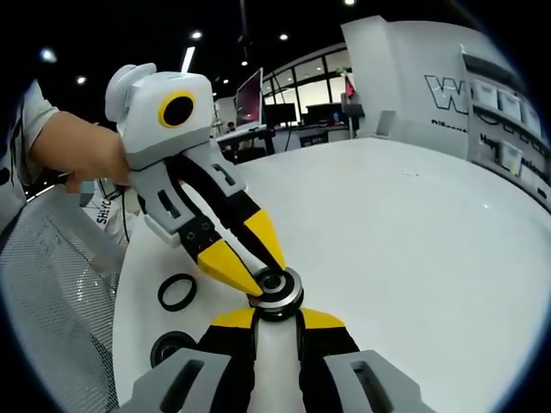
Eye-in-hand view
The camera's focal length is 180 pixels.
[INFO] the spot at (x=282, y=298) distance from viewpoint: 11.6 centimeters
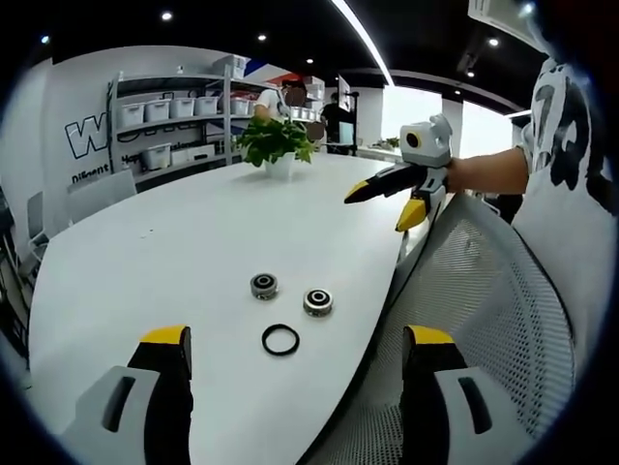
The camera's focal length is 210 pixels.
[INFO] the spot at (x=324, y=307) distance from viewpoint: 26.2 centimeters
